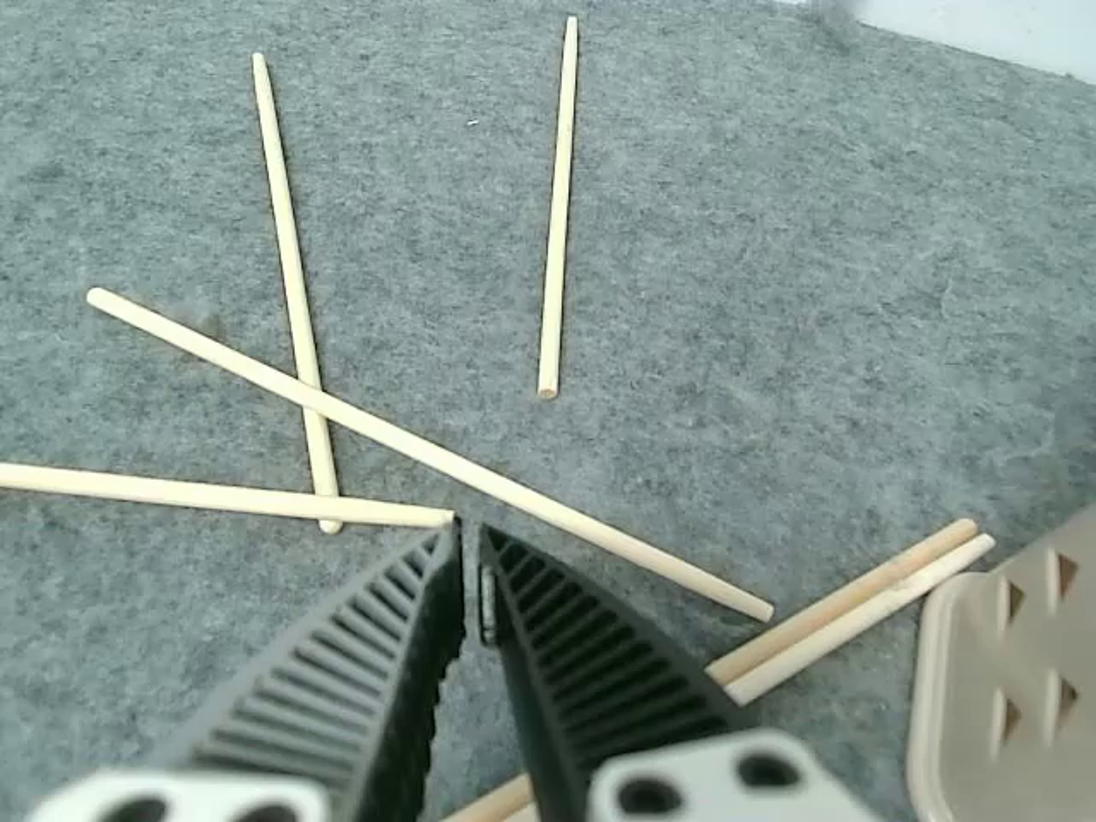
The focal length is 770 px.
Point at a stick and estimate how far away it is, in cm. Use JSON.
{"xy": [268, 377], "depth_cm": 20.7}
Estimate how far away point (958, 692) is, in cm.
17.5
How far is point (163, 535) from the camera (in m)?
0.18
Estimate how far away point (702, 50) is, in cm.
32.3
